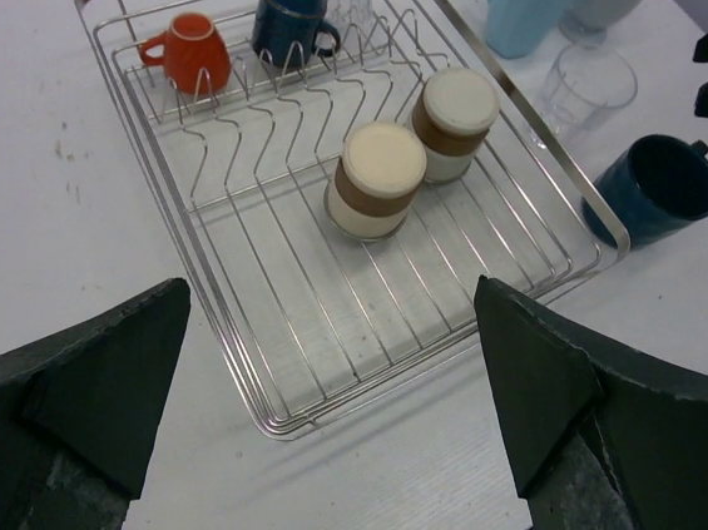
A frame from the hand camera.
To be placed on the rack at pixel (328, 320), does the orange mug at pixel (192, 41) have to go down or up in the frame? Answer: Down
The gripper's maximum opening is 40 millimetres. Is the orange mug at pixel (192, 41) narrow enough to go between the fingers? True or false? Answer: False
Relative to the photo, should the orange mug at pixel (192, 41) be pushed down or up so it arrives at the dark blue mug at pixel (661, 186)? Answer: Down
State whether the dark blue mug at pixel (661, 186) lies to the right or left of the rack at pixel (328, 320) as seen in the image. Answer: Right
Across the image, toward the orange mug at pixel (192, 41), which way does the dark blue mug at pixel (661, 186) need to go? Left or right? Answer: Left
